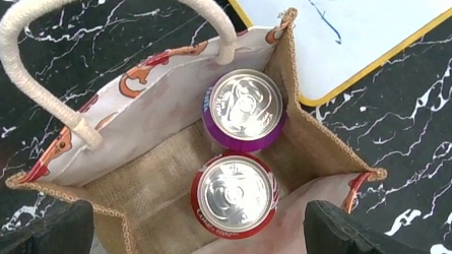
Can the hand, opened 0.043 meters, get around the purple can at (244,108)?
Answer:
No
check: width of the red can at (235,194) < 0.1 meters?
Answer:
Yes
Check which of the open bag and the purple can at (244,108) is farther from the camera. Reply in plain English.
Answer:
the open bag
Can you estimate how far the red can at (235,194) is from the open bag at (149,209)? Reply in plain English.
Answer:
Roughly 0.132 meters in a straight line.
